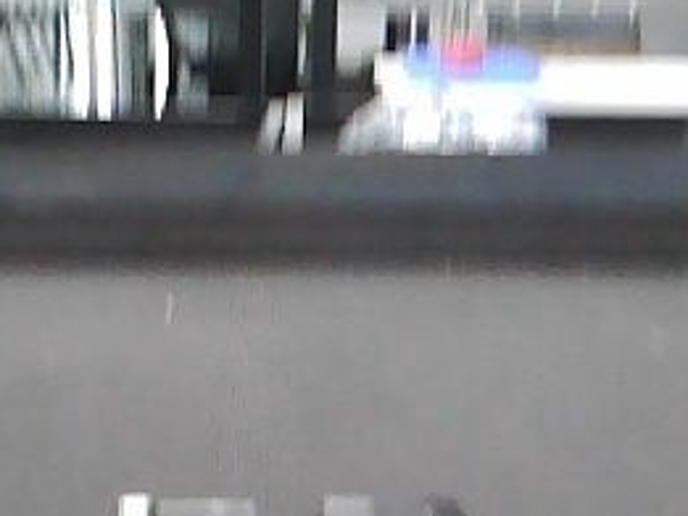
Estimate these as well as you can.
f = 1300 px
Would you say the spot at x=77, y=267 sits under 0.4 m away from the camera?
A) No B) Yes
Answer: A) No
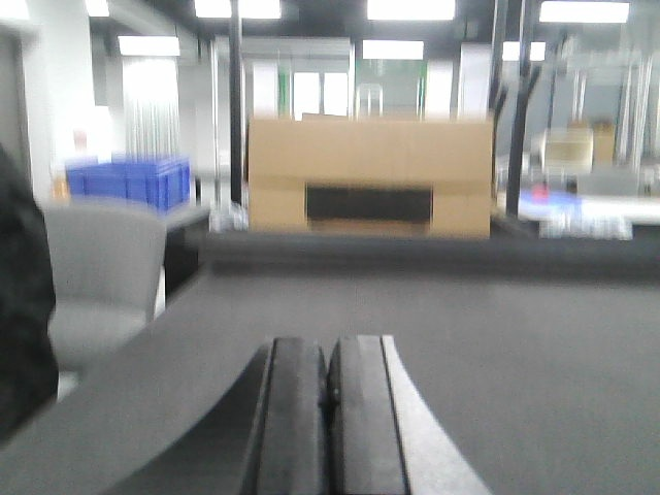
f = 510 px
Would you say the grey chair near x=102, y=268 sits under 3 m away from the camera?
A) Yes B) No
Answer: A) Yes
